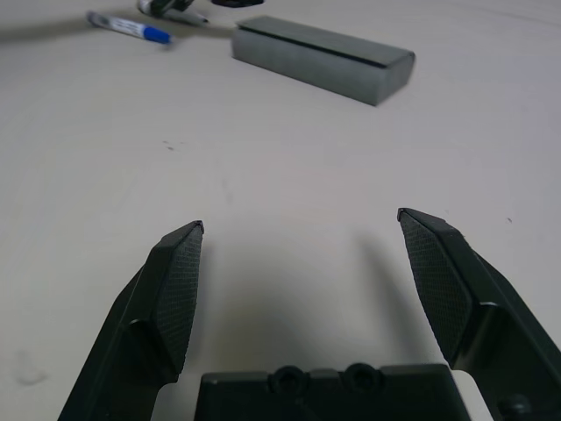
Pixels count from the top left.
Given the spot at pixel (154,312) and the spot at pixel (202,214), return the one closer to the camera.
Answer: the spot at pixel (154,312)
If I'm looking through this camera, how far away is the spot at pixel (128,121)? I need it in m.
Answer: 0.266 m
I want to know how far the spot at pixel (202,214) is from the spot at pixel (154,312). I need it in m.
Answer: 0.118 m
depth check: the spot at pixel (241,224) vs the spot at pixel (78,401), which is farther
Answer: the spot at pixel (241,224)
Compute the depth of the spot at pixel (257,396) in camera coordinates. I need it in m.
Answer: 0.060 m
How far away from the viewer does the spot at pixel (381,241) sit? I need it in m.
Answer: 0.183 m
